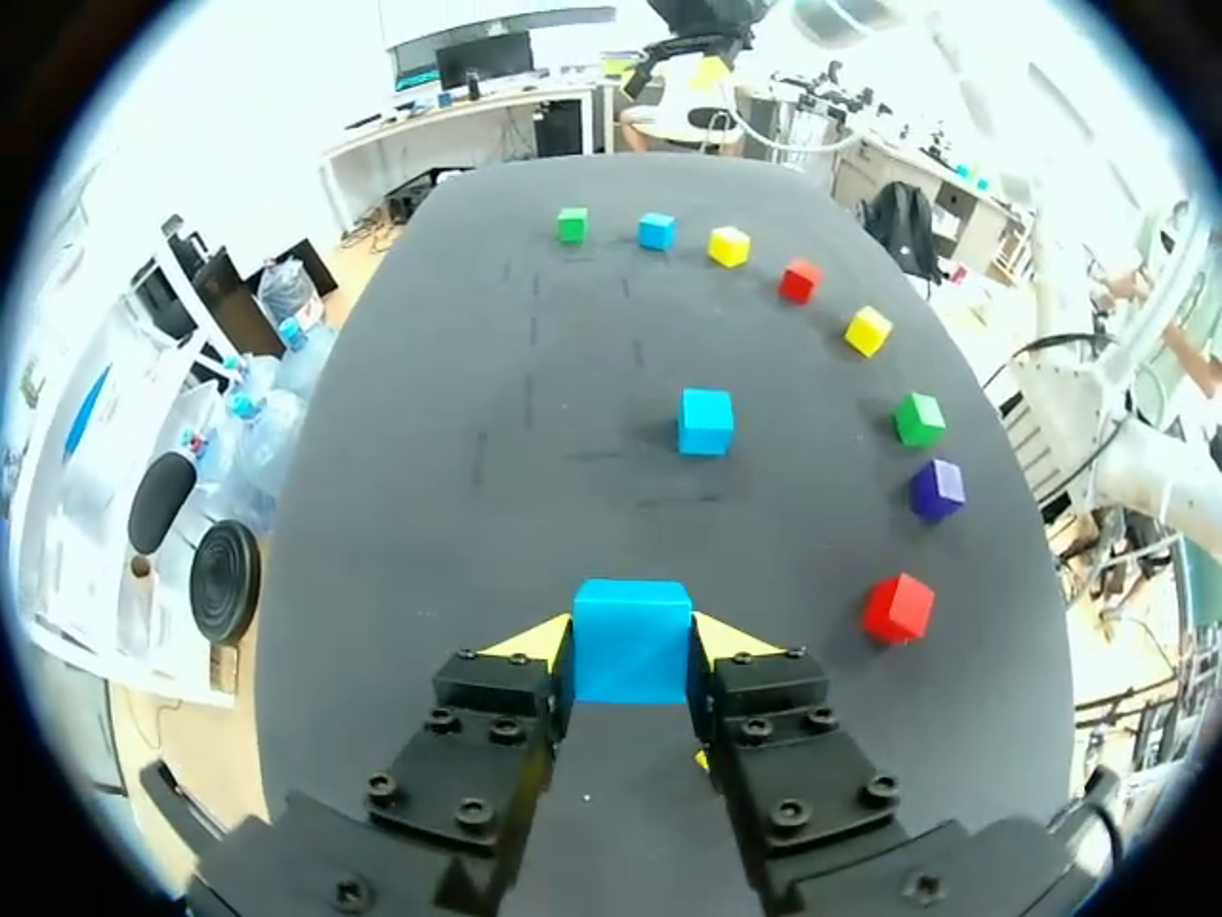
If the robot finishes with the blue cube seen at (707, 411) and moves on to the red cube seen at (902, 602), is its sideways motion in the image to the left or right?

Right

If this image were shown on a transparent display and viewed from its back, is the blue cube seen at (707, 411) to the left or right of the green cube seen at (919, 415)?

Right

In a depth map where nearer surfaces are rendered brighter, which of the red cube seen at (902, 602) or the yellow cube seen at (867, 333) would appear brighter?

The red cube

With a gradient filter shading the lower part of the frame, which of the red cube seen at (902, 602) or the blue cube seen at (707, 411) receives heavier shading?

The red cube

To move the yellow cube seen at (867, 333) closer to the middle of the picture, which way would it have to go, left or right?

Left

